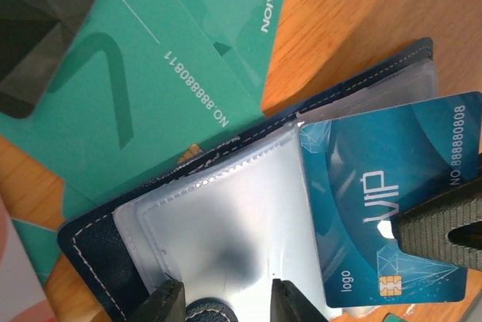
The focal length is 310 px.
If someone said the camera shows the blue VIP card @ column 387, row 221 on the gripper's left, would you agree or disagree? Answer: Disagree
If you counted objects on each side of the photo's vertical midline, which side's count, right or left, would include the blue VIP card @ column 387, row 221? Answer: Right
